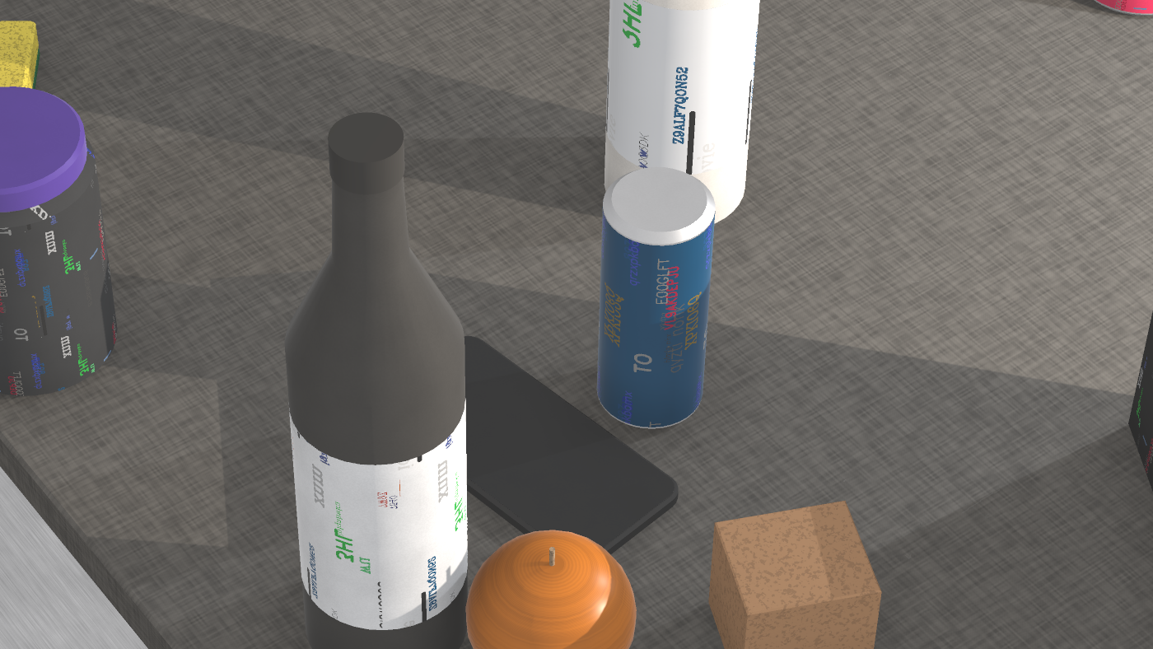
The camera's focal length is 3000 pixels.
Q: Give me the range from the camera to the phone @ (x=552, y=459). Measure in meters. Roughly is fine. Format: JSON
A: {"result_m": 1.5}
Q: What's the depth of the can @ (x=654, y=296) in this frame, in meters? Roughly is fine. Format: JSON
A: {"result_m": 1.4}
Q: Find the distance between the bottle @ (x=378, y=419) and the camera. Measure in meters. Roughly is fine. Format: JSON
A: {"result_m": 1.2}
Q: Tell me the distance between the bottle @ (x=378, y=419) and the phone @ (x=552, y=459). Measure in meters. Roughly is fine. Format: JSON
A: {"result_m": 0.2}
Q: Please determine how far apart pixel (x=384, y=541) and the box @ (x=793, y=581) are. Measure in meters. Roughly is fine. Format: JSON
A: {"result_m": 0.2}
Q: I'd like the distance from the camera to pixel (x=121, y=609). Measure in meters. Roughly is fine. Format: JSON
A: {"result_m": 1.4}
Q: What's the distance to the box @ (x=793, y=581) from the camera position, in meters? Roughly is fine. Format: JSON
A: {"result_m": 1.3}
